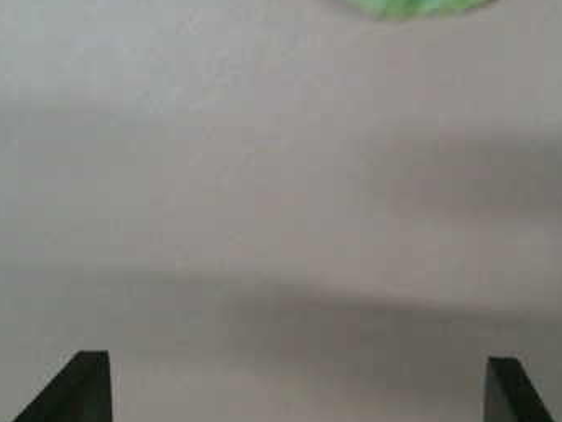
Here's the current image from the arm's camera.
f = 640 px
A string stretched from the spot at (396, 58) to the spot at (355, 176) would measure 1.9 inches.
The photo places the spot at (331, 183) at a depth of 9.6 inches.
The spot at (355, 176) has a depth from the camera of 9.5 inches.
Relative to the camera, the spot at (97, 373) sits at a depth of 6.0 inches.
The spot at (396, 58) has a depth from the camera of 9.1 inches.
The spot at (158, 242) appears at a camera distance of 10.2 inches.
